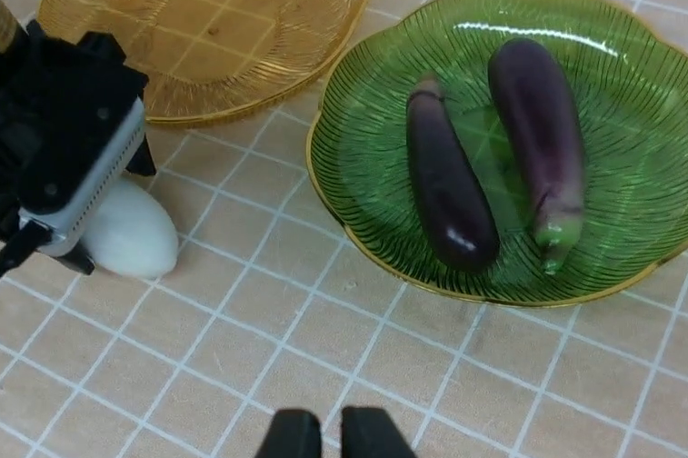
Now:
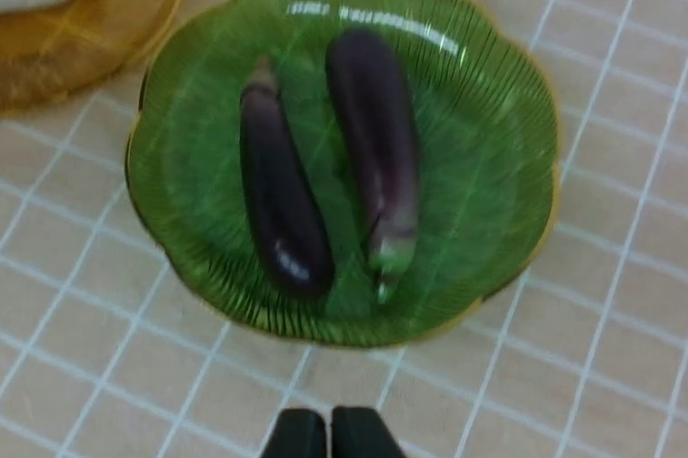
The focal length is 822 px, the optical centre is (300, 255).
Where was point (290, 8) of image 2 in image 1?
[453, 29]
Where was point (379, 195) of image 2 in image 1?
[544, 179]
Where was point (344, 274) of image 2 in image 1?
[510, 254]
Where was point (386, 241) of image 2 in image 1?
[552, 218]
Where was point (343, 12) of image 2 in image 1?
[503, 30]
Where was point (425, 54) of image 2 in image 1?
[585, 61]
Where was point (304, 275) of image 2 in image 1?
[470, 246]
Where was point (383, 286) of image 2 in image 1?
[550, 261]
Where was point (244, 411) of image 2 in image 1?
[416, 372]
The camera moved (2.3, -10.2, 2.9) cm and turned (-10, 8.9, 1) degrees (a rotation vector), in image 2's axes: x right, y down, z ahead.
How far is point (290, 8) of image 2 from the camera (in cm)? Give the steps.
Match in image 1: (453, 29)
Lens distortion: small
Corrected for the turn = (453, 29) rotated by (10, -8.9, -1) degrees = (324, -131)
Parallax in y = -131 − 8 = -139 px
Pixels from centre = -131 − 255 = -386 px
Depth = (focal length × move down − pixels from centre × move ahead) / parallax = (822 × (-10.2) − (-386) × 2.9) / (-139) = (-8384.4 − (-1119.4)) / (-139) = -7265 / (-139) = 52.3 cm
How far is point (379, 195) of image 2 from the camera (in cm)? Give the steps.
Match in image 1: (544, 179)
Lens distortion: small
Corrected for the turn = (544, 179) rotated by (10, -8.9, -1) degrees = (413, 32)
Parallax in y = 32 − 195 = -163 px
Pixels from centre = 32 − 255 = -223 px
Depth = (focal length × move down − pixels from centre × move ahead) / parallax = (822 × (-10.2) − (-223) × 2.9) / (-163) = (-8384.4 − (-646.7)) / (-163) = -7737.7 / (-163) = 47.5 cm
